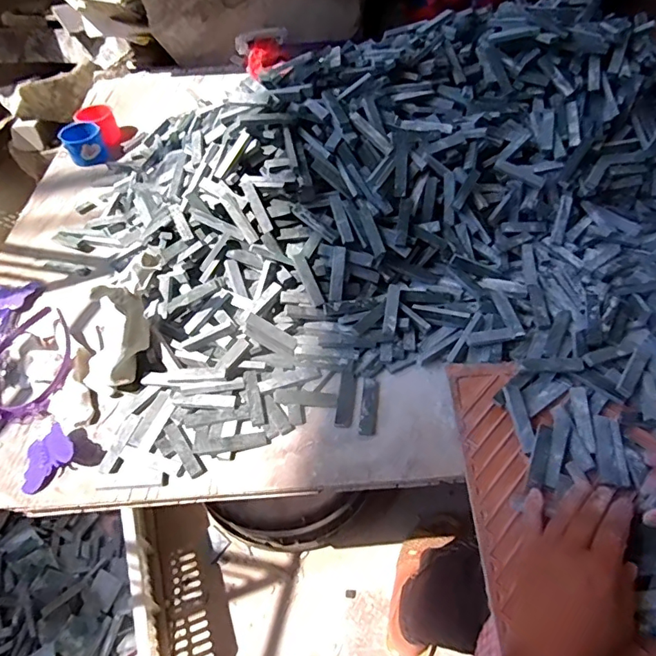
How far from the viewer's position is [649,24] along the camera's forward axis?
62.8 centimetres

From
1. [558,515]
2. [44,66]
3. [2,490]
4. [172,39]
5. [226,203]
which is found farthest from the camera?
[44,66]

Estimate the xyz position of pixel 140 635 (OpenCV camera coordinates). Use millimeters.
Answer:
(-267, 439, 701)

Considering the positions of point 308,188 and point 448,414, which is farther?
point 308,188

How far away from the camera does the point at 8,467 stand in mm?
480

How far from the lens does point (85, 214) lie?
0.740 meters

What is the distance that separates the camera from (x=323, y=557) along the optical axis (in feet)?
2.883

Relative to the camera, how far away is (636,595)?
0.368 meters

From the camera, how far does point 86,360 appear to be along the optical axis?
54.1 centimetres

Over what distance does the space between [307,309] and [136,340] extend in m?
0.183

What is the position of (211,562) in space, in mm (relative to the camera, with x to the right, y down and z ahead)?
(-212, 426, 894)

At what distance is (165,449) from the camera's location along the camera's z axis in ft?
1.592

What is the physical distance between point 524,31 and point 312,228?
365 millimetres

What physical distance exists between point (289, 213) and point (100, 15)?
0.755 metres

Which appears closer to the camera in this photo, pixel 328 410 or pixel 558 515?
pixel 558 515

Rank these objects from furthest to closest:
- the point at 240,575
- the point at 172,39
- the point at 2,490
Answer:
the point at 172,39 → the point at 240,575 → the point at 2,490

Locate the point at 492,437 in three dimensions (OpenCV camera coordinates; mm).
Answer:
(157, 105, 468)

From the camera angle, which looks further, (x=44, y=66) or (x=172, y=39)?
(x=44, y=66)

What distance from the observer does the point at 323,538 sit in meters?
0.869

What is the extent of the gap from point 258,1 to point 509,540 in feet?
3.390

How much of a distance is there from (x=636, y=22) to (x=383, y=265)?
0.483 metres

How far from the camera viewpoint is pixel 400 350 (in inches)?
20.88

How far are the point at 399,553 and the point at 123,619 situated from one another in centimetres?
47.0
